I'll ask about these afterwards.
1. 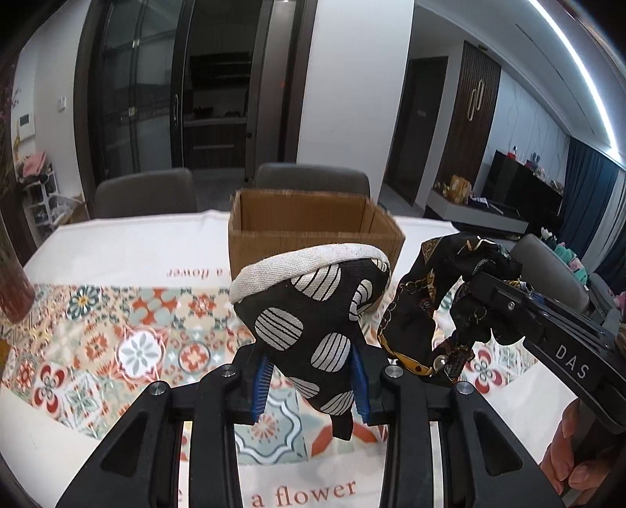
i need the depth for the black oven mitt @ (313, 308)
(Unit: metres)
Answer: 0.082 metres
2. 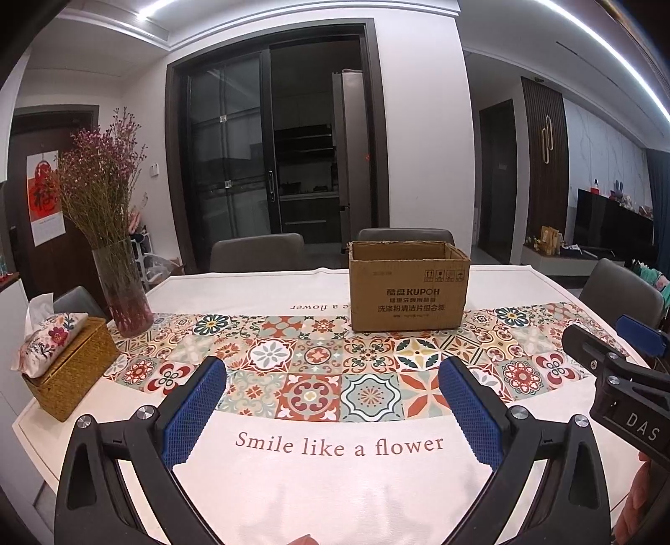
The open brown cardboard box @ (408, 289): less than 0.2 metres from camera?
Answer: No
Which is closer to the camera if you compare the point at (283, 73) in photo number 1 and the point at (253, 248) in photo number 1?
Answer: The point at (253, 248) in photo number 1
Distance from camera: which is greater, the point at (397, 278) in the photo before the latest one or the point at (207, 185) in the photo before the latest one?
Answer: The point at (207, 185) in the photo before the latest one
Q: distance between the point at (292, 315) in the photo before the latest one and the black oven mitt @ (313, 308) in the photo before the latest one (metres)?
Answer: 0.007 metres
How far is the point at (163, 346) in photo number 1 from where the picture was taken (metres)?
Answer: 0.292 metres
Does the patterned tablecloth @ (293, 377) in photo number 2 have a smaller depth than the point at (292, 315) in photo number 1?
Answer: No
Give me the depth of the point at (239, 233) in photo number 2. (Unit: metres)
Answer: 1.800 metres
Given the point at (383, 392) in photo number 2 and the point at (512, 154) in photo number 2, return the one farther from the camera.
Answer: The point at (512, 154) in photo number 2
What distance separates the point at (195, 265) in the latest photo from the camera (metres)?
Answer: 1.889 metres
